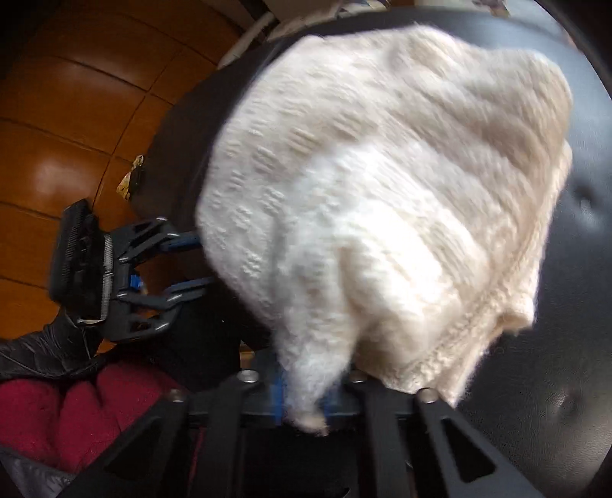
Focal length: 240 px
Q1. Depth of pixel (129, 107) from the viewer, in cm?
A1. 73.2 cm

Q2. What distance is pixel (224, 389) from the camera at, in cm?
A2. 7.4 cm

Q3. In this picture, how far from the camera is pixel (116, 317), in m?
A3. 0.156 m

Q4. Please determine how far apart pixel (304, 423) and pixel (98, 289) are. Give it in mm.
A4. 207 mm

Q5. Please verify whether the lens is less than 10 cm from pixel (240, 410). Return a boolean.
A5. true

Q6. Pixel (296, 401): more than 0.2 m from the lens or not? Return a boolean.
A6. false

